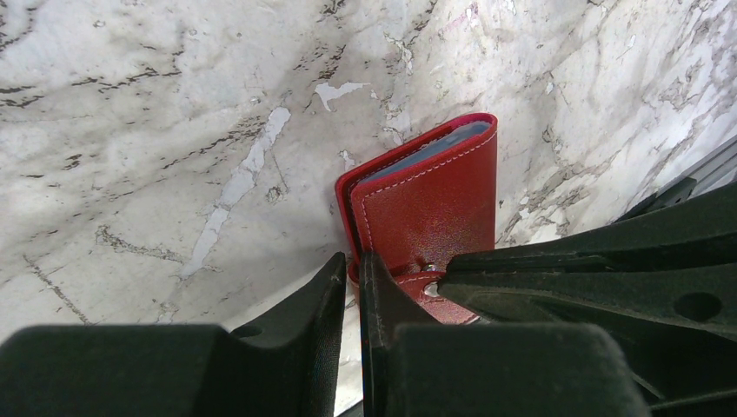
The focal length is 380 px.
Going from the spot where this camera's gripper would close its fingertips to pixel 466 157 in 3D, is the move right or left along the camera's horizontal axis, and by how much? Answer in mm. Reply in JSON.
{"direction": "right", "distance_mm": 44}

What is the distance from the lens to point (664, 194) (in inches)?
15.96

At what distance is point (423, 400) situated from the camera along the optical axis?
30 mm

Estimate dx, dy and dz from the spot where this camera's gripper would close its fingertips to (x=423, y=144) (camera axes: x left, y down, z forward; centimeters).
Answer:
(-2.8, -4.7, 0.6)

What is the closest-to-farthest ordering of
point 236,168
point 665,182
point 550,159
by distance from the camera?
point 236,168, point 550,159, point 665,182

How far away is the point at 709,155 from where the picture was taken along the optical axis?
0.455 metres

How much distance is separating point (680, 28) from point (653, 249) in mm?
241

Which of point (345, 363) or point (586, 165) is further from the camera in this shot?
point (586, 165)

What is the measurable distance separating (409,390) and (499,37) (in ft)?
0.541

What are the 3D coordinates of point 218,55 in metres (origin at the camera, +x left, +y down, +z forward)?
(0.041, -0.042, 0.100)

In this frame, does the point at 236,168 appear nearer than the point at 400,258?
Yes

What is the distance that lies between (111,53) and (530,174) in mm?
206

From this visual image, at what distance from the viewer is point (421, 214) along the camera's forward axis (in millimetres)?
148

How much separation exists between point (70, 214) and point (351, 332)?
0.413 ft

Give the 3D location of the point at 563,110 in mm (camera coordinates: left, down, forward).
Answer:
(-109, -59, 214)

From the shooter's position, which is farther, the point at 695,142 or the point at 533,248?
the point at 695,142

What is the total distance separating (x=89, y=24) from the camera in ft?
0.271

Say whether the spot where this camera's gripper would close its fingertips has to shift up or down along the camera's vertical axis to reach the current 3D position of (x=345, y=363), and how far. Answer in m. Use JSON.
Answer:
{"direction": "down", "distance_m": 0.059}

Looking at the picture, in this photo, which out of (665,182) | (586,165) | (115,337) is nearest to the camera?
(115,337)

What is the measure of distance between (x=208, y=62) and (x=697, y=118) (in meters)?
0.454

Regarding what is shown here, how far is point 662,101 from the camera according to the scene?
29.6cm

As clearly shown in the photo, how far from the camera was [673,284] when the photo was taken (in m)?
0.102

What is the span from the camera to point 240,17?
0.100 meters

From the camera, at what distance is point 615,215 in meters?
0.344

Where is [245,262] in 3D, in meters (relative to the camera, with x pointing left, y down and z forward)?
(0.045, 0.017, 0.132)

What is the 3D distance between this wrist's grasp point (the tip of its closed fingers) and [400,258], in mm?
19

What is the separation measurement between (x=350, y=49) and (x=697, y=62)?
336mm
